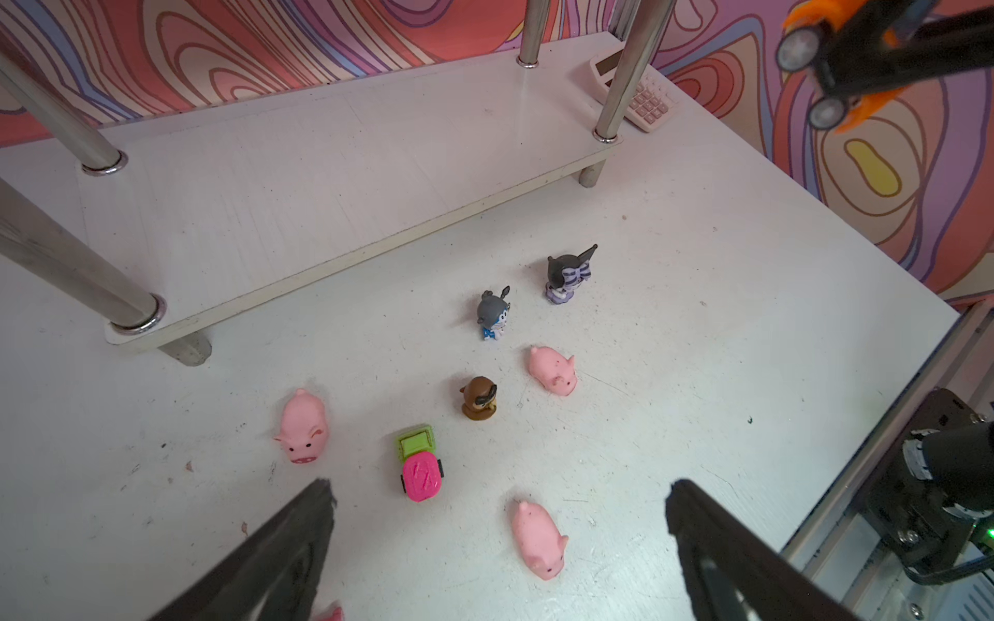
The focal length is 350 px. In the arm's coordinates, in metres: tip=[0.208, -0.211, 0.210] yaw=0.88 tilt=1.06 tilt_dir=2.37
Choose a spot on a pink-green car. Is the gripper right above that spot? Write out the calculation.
Pink-green car: at (421, 470)
Spot straight below the gripper: (457, 531)
Error right in the image: about -0.030 m
Error up in the image: about 0.033 m
Image right, in the arm's axes = (cos(yaw), sin(yaw)) = (cos(0.88), sin(0.88)) = (0.637, 0.771)
Image up, in the arm's axes = (-sin(yaw), cos(yaw)) = (-0.771, 0.637)
Move = error right * image right + error up * image up = -0.030 * (0.637, 0.771) + 0.033 * (-0.771, 0.637) = (-0.045, -0.002) m
Target = tip + move = (0.208, -0.211) + (-0.045, -0.002) = (0.163, -0.213) m
Length of the move = sqrt((-0.045)^2 + (-0.002)^2) = 0.045 m
Lined up (within 0.02 m)? 0.045 >= 0.02, so no
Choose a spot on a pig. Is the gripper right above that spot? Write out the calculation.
Pig: at (540, 540)
Spot straight below the gripper: (457, 531)
Error right in the image: about 0.056 m
Error up in the image: about -0.006 m
Image right, in the arm's axes = (cos(yaw), sin(yaw)) = (cos(0.88), sin(0.88)) = (0.637, 0.771)
Image up, in the arm's axes = (-sin(yaw), cos(yaw)) = (-0.771, 0.637)
Move = error right * image right + error up * image up = 0.056 * (0.637, 0.771) + (-0.006) * (-0.771, 0.637) = (0.040, 0.039) m
Target = tip + move = (0.208, -0.211) + (0.040, 0.039) = (0.248, -0.172) m
Length of the move = sqrt(0.040^2 + 0.039^2) = 0.056 m
Lined up (within 0.02 m)? 0.056 >= 0.02, so no
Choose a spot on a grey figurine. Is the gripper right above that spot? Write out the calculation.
Grey figurine: at (493, 314)
Spot straight below the gripper: (457, 531)
Error right in the image: about 0.019 m
Error up in the image: about 0.152 m
Image right, in the arm's axes = (cos(yaw), sin(yaw)) = (cos(0.88), sin(0.88)) = (0.637, 0.771)
Image up, in the arm's axes = (-sin(yaw), cos(yaw)) = (-0.771, 0.637)
Move = error right * image right + error up * image up = 0.019 * (0.637, 0.771) + 0.152 * (-0.771, 0.637) = (-0.105, 0.111) m
Target = tip + move = (0.208, -0.211) + (-0.105, 0.111) = (0.103, -0.100) m
Length of the move = sqrt((-0.105)^2 + 0.111^2) = 0.153 m
Lined up (within 0.02 m)? 0.153 >= 0.02, so no
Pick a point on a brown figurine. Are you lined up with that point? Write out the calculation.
Brown figurine: at (479, 397)
Spot straight below the gripper: (457, 531)
Error right in the image: about 0.008 m
Error up in the image: about 0.079 m
Image right, in the arm's axes = (cos(yaw), sin(yaw)) = (cos(0.88), sin(0.88)) = (0.637, 0.771)
Image up, in the arm's axes = (-sin(yaw), cos(yaw)) = (-0.771, 0.637)
Move = error right * image right + error up * image up = 0.008 * (0.637, 0.771) + 0.079 * (-0.771, 0.637) = (-0.056, 0.056) m
Target = tip + move = (0.208, -0.211) + (-0.056, 0.056) = (0.152, -0.155) m
Length of the move = sqrt((-0.056)^2 + 0.056^2) = 0.079 m
Lined up (within 0.02 m)? 0.079 >= 0.02, so no
